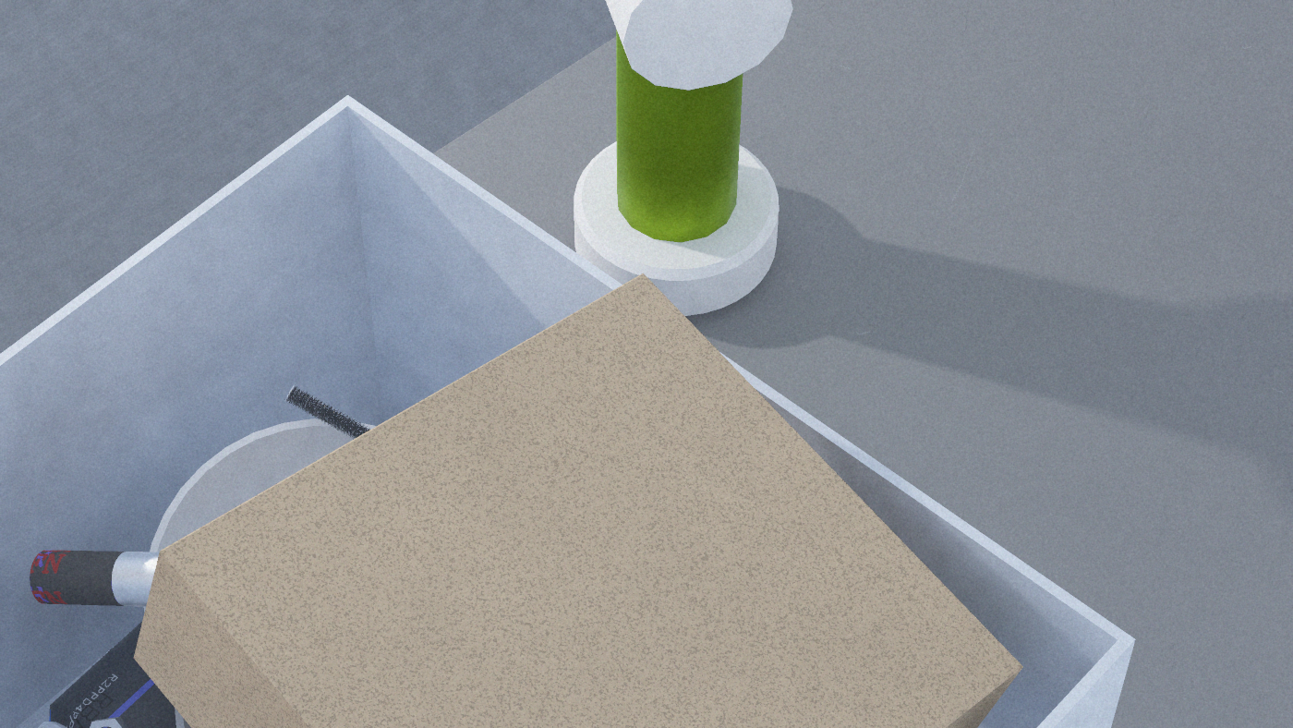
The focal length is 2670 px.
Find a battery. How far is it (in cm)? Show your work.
Pixel: (92, 577)
Opposite edges: (93, 604), (94, 551)
Apparent size = √((94 − 93)² + (604 − 551)²) = 53 px
Real size ≈ 2.1 cm
Depth = focal length × real size ÷ apparent size = 2670 × 2.1 ÷ 53 = 105.8 cm
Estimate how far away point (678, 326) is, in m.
0.99
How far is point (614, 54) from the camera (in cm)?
143.9
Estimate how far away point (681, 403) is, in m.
0.97
